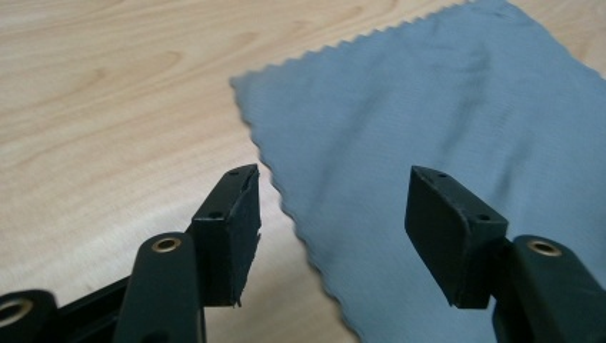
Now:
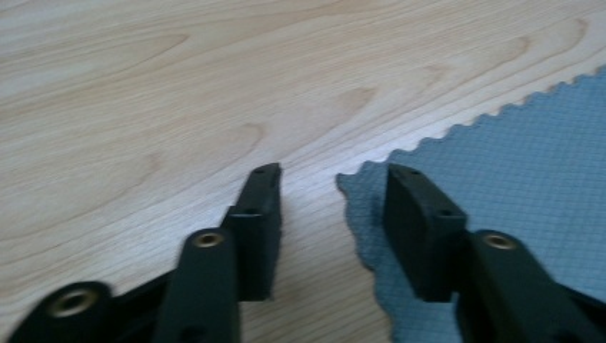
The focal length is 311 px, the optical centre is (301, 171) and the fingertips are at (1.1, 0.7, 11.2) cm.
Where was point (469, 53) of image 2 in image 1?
[322, 14]
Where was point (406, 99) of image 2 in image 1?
[279, 38]
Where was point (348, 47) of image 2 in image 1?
[241, 9]
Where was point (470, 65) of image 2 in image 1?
[322, 20]
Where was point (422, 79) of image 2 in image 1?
[290, 27]
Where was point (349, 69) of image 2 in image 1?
[241, 21]
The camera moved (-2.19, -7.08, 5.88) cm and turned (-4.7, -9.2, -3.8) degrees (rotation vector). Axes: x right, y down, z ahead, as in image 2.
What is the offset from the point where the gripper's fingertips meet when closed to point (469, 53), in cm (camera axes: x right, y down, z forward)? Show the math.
In image 1: (322, 14)
Lens distortion: small
Without the rotation = (322, 14) rotated by (4.7, 9.2, 3.8) degrees = (388, -21)
Disparity in x = 388 - 469 = -81 px
Pixels from centre = 388 - 301 = 87 px
Depth = (focal length * move right - pixels from centre * move ahead) / disparity = (311 * (-2.19) - 87 * 5.88) / (-81) = (-681.09 - 511.56) / (-81) = -1192.65 / (-81) = 14.7 cm
Right of the camera = (x - centre x) * depth / focal length = (469 - 301) * 14.7 / 311 = 7.9 cm
Down from the camera = (y - centre y) * depth / focal length = (53 - 171) * 14.7 / 311 = -5.6 cm
Offset = (right, down, depth) - fingertips = (7.9, -5.6, 14.7) - (1.1, 0.7, 11.2) = (6.8, -6.3, 3.5) cm
Between the fingers? no
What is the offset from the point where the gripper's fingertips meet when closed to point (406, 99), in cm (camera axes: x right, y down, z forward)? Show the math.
In image 1: (279, 38)
Lens distortion: small
Without the rotation = (279, 38) rotated by (4.7, 9.2, 3.8) degrees = (339, 6)
Disparity in y = 6 - 99 = -93 px
Pixels from centre = 6 - 171 = -165 px
Depth = (focal length * move down - pixels from centre * move ahead) / disparity = (311 * (-7.08) - (-165) * 5.88) / (-93) = (-2201.88 - (-970.2)) / (-93) = -1231.68 / (-93) = 13.2 cm
Right of the camera = (x - centre x) * depth / focal length = (406 - 301) * 13.2 / 311 = 4.5 cm
Down from the camera = (y - centre y) * depth / focal length = (99 - 171) * 13.2 / 311 = -3.1 cm
Offset = (right, down, depth) - fingertips = (4.5, -3.1, 13.2) - (1.1, 0.7, 11.2) = (3.4, -3.8, 2.0) cm
Between the fingers? no
